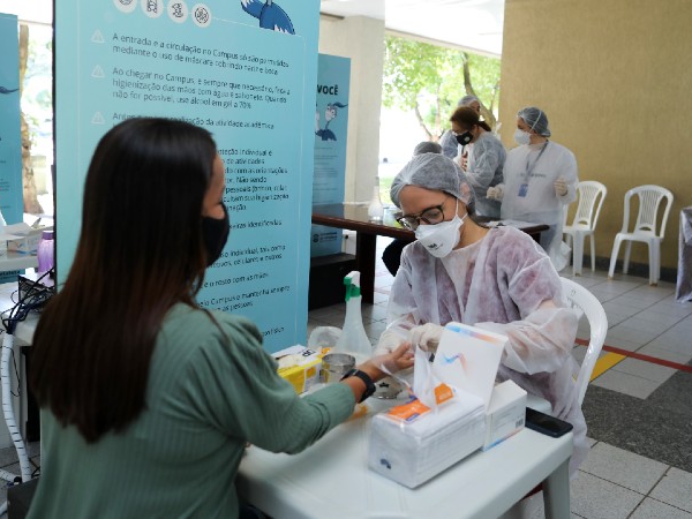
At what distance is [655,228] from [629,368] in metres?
2.79

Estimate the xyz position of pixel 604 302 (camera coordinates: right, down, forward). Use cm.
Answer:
(207, 35, 508)

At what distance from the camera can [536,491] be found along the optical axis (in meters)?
1.42

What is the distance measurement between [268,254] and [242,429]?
1269mm

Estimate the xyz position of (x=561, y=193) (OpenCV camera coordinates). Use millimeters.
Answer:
(1541, -475, 4574)

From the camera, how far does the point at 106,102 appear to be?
169cm

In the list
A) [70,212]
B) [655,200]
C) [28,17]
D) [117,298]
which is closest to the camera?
[117,298]

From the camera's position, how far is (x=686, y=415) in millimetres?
2981

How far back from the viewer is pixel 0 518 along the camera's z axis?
210 centimetres

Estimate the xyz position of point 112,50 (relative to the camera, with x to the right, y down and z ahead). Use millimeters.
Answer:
(-599, -537, 1676)

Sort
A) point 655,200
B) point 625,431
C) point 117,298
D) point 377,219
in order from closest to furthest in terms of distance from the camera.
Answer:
point 117,298
point 625,431
point 377,219
point 655,200

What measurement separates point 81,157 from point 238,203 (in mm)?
490

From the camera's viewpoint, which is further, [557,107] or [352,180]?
[352,180]

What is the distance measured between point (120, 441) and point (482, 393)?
599 millimetres

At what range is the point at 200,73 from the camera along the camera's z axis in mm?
1842

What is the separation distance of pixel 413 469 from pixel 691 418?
2510 millimetres

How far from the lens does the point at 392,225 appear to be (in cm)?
404

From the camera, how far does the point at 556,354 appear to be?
1.44m

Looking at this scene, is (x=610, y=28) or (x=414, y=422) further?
(x=610, y=28)

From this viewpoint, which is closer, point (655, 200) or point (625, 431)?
point (625, 431)

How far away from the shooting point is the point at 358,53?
8.07 metres

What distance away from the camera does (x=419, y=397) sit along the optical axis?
109 centimetres

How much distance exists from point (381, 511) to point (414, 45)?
1213 centimetres
